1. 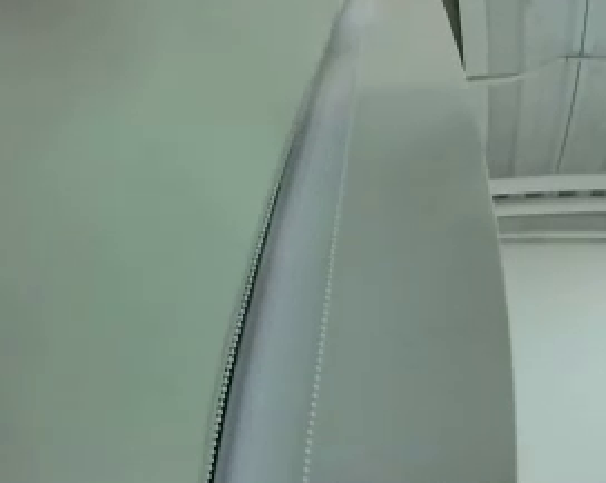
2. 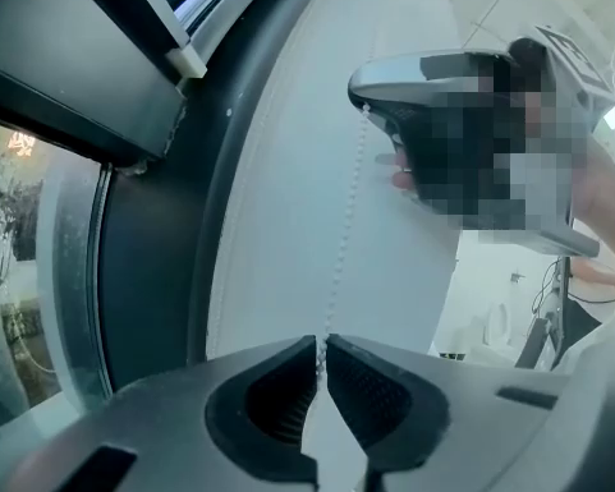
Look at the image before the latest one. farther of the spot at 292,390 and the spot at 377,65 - the spot at 377,65
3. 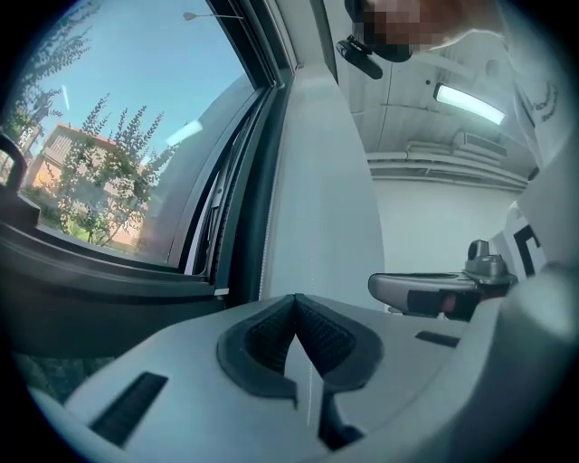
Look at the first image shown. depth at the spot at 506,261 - 72.2 inches
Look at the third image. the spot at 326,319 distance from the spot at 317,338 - 0.9 inches
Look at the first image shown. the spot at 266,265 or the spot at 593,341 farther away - the spot at 593,341
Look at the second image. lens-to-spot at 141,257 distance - 5.7 inches
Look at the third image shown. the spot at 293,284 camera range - 9.3 inches
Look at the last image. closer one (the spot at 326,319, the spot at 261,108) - the spot at 326,319
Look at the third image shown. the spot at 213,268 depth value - 8.0 inches
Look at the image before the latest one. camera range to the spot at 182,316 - 5.8 inches
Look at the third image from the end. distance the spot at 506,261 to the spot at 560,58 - 45.0 inches
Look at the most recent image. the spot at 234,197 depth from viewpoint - 9.4 inches
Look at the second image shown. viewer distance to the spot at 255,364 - 2.8 inches
